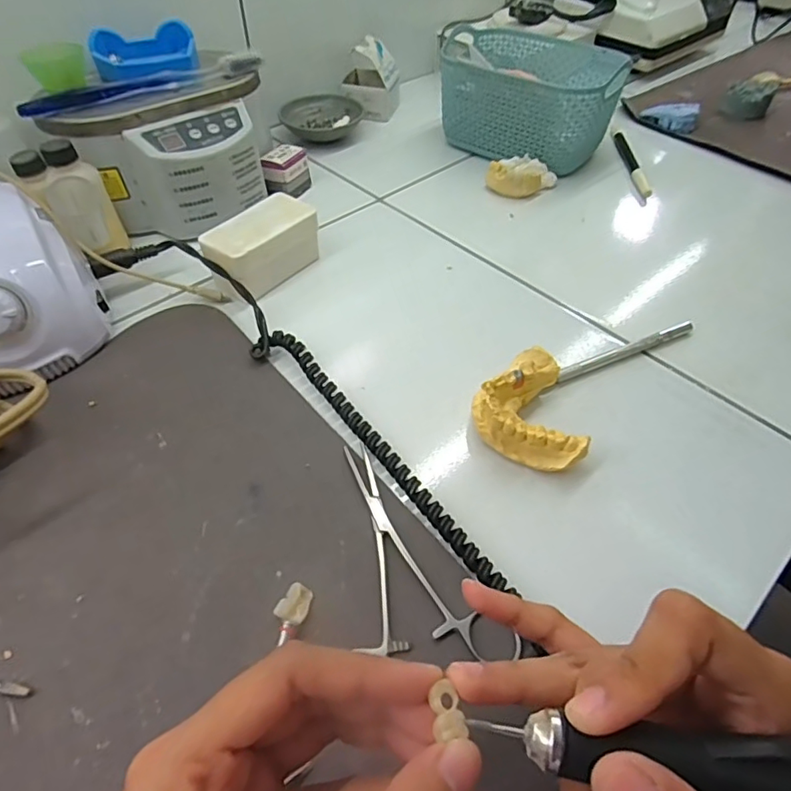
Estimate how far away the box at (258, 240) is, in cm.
39.7
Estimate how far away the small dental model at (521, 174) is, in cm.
49.4
